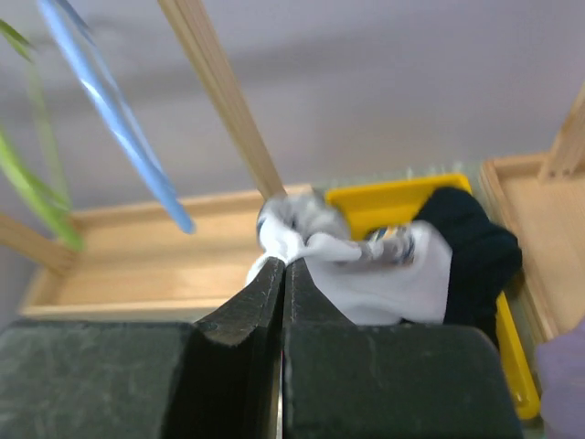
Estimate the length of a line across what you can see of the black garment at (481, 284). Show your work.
Physical size ≈ 24.0 cm
Edge pixels: (454, 189), (498, 344)
Size in pixels = √((498 - 454)² + (344 - 189)²) = 161 px
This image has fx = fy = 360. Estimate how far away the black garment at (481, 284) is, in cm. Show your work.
Distance from the camera = focal length × physical size / size in pixels = 360 × 24.0 / 161 = 53.7 cm
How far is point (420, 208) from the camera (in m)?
0.610
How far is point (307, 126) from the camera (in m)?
0.644
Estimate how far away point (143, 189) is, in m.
0.802
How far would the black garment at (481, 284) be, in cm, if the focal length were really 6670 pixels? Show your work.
Distance from the camera = focal length × physical size / size in pixels = 6670 × 24.0 / 161 = 994.3 cm
